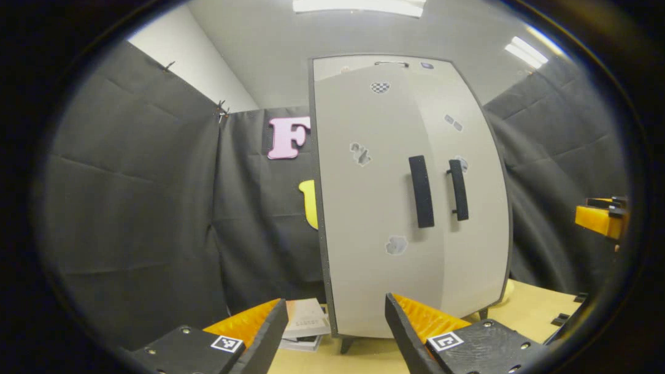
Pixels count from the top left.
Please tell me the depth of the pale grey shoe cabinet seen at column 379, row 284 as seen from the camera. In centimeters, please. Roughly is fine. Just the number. 38
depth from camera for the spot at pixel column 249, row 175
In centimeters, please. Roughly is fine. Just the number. 109
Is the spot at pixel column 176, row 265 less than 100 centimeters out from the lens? yes
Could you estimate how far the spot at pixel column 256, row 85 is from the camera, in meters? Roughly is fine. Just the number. 2.62
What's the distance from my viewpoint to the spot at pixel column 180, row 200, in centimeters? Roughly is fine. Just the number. 73
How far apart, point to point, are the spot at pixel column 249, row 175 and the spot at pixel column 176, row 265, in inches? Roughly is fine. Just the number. 28
